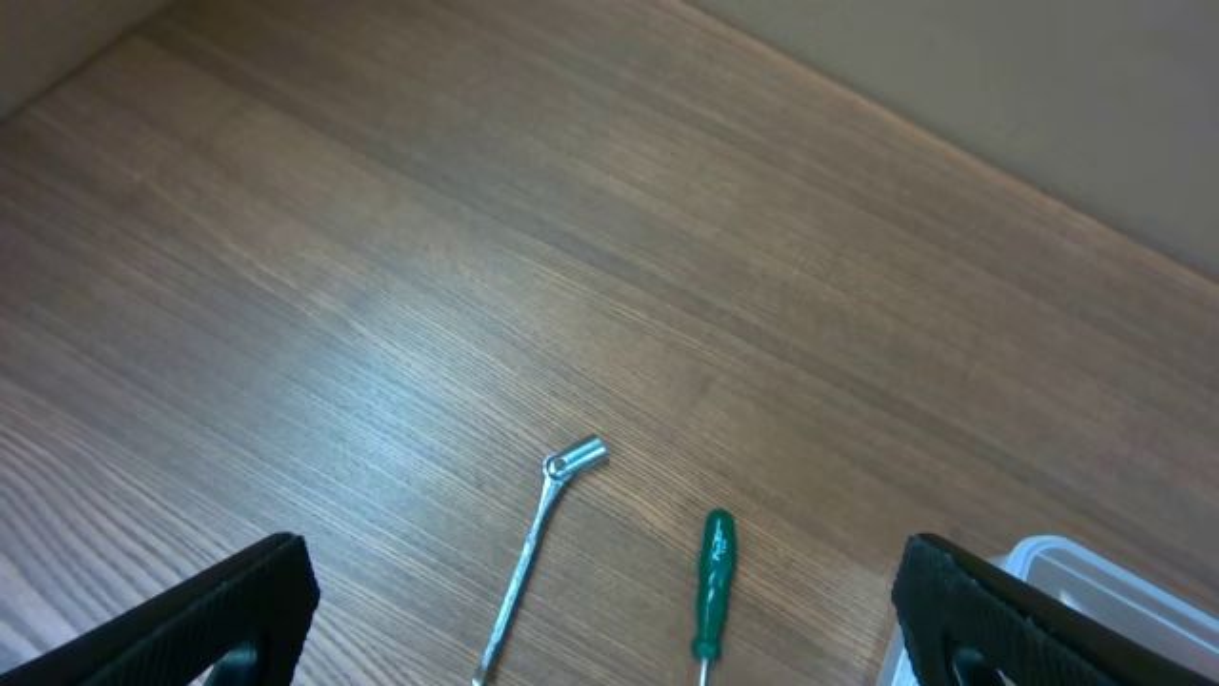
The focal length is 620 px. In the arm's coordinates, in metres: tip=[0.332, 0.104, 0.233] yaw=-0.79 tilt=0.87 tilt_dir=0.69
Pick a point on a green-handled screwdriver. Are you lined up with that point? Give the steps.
Green-handled screwdriver: pixel (717, 559)
Spot straight below the gripper: (554, 600)
Error right in the image ~ 0.085 m
Error up in the image ~ 0.021 m
Image right, in the arm's axes = (cos(yaw), sin(yaw)) = (cos(-0.79), sin(-0.79)) = (0.704, -0.710)
Image up, in the arm's axes = (-sin(yaw), cos(yaw)) = (0.710, 0.704)
Move = error right * image right + error up * image up = 0.085 * (0.704, -0.710) + 0.021 * (0.710, 0.704) = (0.075, -0.046) m
Goal = tip + move = (0.332, 0.104) + (0.075, -0.046) = (0.407, 0.058) m
Distance to move = sqrt(0.075**2 + (-0.046)**2) = 0.088 m
Lined up (within 0.02 m)? 0.088 >= 0.02, so no
